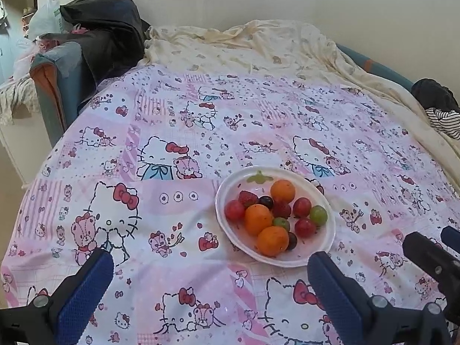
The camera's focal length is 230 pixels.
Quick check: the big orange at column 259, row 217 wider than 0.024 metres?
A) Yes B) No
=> A
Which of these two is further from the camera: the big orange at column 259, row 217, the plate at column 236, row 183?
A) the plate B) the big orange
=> A
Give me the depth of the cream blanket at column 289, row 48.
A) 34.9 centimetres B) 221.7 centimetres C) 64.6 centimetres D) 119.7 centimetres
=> D
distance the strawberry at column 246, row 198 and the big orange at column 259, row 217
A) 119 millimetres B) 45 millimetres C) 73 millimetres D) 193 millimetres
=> B
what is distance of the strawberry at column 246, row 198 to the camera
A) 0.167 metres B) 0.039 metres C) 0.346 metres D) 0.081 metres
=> C
